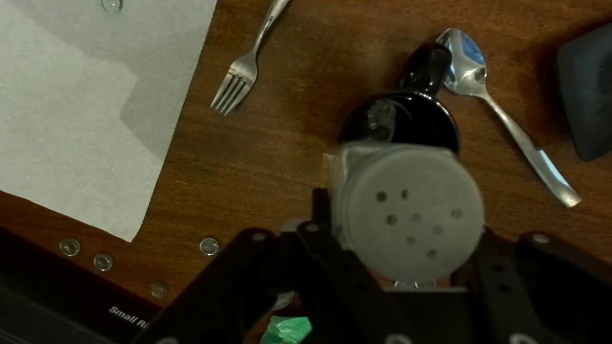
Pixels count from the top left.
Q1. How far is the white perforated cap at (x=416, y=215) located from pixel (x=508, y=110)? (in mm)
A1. 251

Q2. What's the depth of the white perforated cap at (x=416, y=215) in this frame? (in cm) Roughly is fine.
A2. 12

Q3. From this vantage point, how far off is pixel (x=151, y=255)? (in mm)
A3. 360

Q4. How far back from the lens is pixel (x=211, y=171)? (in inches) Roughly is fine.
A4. 13

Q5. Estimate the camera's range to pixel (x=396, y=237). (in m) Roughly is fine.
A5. 0.12

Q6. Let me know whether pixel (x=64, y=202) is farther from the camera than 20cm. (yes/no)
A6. yes

